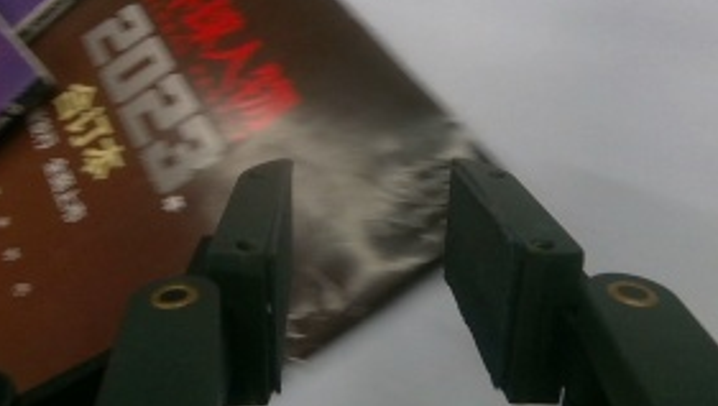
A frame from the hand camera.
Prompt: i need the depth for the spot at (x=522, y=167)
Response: 14.5 centimeters, roughly.

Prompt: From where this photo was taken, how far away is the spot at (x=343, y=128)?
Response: It's roughly 15.5 centimeters from the lens.

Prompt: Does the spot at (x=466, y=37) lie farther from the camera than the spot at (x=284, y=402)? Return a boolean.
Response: true

